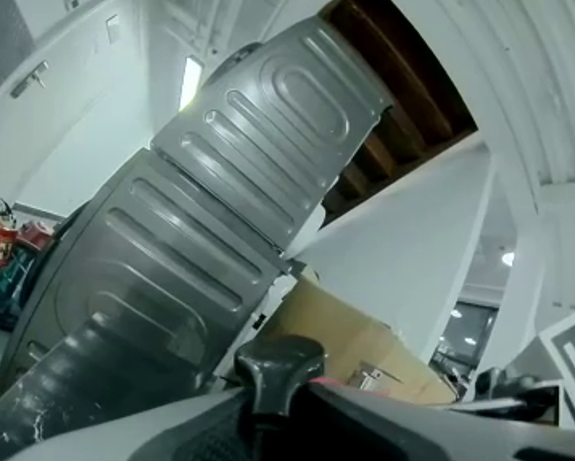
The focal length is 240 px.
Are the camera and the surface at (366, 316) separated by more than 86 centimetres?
Nope.
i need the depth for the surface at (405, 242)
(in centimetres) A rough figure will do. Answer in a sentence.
The surface at (405, 242) sits 153 centimetres from the camera.
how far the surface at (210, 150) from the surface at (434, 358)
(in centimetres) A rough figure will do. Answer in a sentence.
Measured point to point, the surface at (210, 150) and the surface at (434, 358) are 146 centimetres apart.
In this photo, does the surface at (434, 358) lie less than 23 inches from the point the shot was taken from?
Nope.
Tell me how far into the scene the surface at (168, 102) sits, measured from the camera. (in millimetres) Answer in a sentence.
From the viewpoint of this photo, the surface at (168, 102) is 2965 millimetres away.
